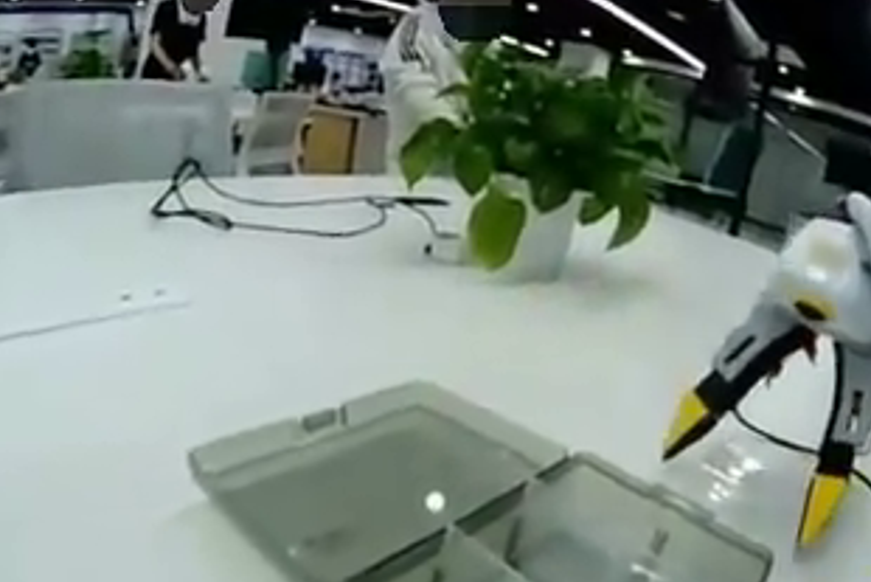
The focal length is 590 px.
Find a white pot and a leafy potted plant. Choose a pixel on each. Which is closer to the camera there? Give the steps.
White pot: pixel (543, 248), depth: about 74.1 cm
Leafy potted plant: pixel (554, 150), depth: about 66.5 cm
Compare the depths: 66.5 < 74.1
Closer: leafy potted plant
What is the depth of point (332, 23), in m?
4.76
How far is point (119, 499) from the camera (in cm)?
25.2
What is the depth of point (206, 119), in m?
1.05
